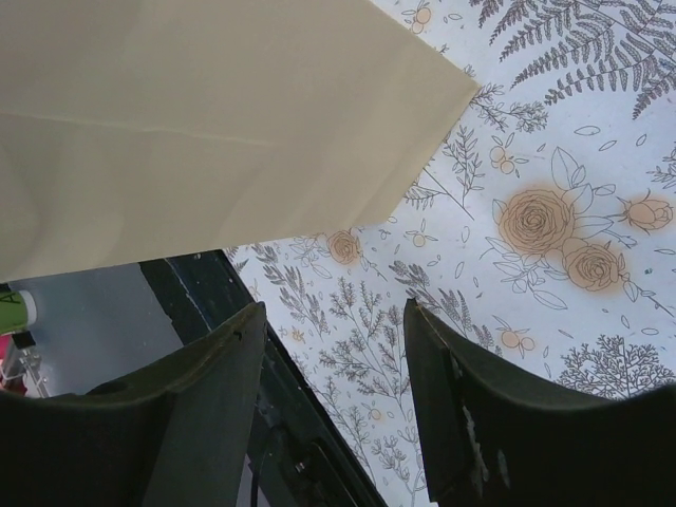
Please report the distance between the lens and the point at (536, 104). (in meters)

~0.244 m

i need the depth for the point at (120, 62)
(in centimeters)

~10.1 cm

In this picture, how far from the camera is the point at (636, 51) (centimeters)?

~21.5 cm

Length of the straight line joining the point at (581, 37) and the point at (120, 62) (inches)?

~9.4 in

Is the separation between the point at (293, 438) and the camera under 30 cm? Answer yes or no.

no

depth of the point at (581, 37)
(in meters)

~0.227 m

